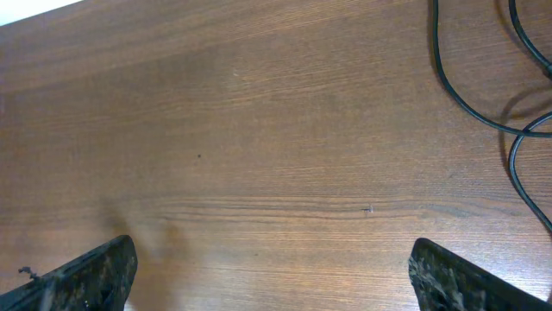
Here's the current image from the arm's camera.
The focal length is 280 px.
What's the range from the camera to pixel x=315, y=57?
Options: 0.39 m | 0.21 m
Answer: 0.39 m
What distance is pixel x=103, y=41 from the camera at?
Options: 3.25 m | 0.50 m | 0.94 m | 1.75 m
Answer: 0.50 m
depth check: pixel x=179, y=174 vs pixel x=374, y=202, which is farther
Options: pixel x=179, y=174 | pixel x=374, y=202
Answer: pixel x=179, y=174
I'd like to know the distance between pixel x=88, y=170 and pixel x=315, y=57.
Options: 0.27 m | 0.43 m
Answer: 0.43 m
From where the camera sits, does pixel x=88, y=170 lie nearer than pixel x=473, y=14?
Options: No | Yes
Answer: No
